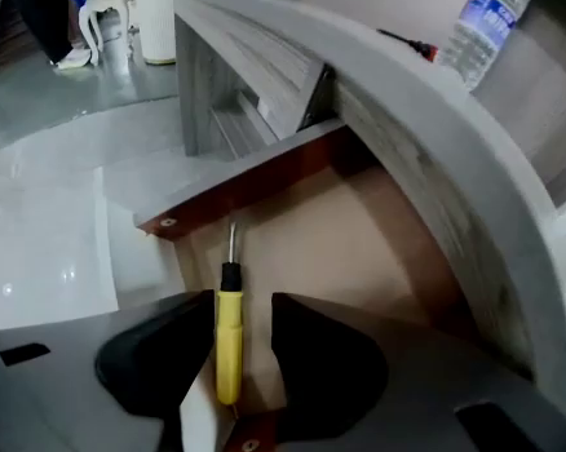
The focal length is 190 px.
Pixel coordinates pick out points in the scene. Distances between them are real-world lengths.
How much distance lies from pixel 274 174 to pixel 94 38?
153.1 centimetres

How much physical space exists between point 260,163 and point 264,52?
0.362 ft

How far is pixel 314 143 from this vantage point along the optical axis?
0.140m

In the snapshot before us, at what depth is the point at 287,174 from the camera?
16.2 centimetres

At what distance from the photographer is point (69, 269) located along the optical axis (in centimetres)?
42.4

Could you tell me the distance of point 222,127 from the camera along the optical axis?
2.184 feet

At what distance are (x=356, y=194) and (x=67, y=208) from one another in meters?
0.940

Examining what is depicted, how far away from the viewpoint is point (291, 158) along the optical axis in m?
0.142

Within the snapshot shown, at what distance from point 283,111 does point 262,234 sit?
0.110 meters

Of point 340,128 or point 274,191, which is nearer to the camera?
point 340,128

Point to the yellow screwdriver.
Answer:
[228,345]

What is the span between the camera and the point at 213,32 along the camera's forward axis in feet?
0.615

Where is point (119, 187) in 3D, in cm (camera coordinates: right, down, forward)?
(-68.8, -14.5, 63.5)

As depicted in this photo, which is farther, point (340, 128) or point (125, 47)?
point (125, 47)

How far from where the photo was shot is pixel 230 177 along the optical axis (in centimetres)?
12.9

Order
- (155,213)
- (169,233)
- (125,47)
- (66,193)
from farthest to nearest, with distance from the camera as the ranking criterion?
1. (125,47)
2. (66,193)
3. (169,233)
4. (155,213)

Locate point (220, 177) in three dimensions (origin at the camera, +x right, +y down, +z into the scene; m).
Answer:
(-0.044, -0.034, 0.129)

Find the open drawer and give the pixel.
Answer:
[345,239]

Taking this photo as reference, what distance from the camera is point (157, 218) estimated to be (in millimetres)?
131
